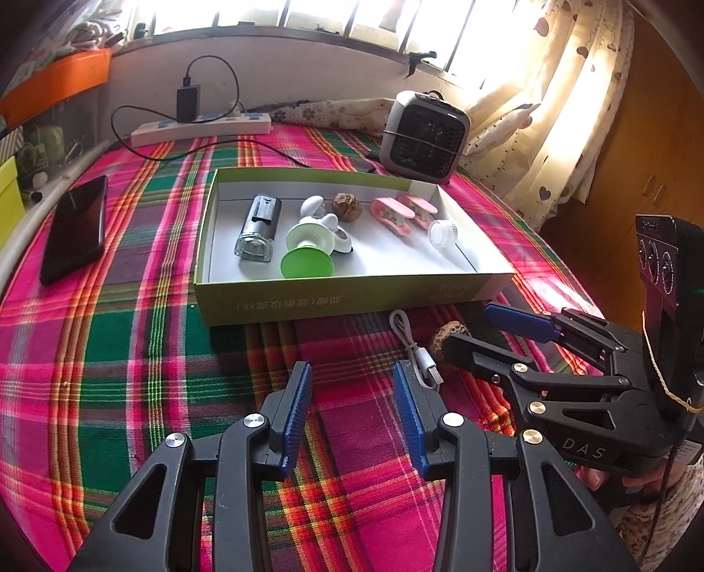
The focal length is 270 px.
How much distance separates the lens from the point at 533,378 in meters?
0.098

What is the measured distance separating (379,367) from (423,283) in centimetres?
6.1

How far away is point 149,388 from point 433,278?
0.602 feet

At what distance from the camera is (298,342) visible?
0.155 m

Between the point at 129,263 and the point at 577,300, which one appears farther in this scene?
the point at 577,300

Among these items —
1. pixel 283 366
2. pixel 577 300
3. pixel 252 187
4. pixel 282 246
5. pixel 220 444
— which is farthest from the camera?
pixel 577 300

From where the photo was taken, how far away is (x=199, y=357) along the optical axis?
0.132 m

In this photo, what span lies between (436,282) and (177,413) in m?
0.174

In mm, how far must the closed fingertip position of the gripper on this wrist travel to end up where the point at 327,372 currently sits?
22

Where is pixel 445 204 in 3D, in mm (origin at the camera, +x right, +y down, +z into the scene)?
(106, -107, 280)

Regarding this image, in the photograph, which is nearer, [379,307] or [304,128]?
[379,307]

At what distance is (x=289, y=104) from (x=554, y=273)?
1.886 feet

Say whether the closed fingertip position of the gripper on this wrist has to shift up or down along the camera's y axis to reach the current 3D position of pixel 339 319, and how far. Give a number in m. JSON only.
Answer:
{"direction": "up", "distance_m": 0.022}

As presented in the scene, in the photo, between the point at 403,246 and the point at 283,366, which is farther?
the point at 403,246

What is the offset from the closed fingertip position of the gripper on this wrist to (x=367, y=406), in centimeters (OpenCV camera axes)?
(0.9, 2.4, 0.9)

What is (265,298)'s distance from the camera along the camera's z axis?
0.454ft

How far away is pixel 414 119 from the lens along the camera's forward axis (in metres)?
0.309

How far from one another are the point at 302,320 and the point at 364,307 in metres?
0.040

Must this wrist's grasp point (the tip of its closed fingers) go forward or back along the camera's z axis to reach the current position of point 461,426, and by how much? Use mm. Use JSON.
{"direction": "back", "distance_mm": 57}

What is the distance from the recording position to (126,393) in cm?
10.3

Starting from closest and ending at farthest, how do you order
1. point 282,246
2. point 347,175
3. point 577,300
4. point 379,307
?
point 379,307 → point 282,246 → point 347,175 → point 577,300

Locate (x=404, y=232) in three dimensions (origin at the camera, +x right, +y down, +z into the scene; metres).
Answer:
(0.050, -0.064, 0.248)

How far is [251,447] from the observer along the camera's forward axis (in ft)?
0.219

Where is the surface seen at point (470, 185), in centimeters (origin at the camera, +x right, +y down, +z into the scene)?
(23.8, -22.9, 47.2)

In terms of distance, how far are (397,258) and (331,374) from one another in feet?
0.406

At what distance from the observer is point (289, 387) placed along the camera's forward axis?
0.320ft

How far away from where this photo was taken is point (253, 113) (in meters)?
0.398
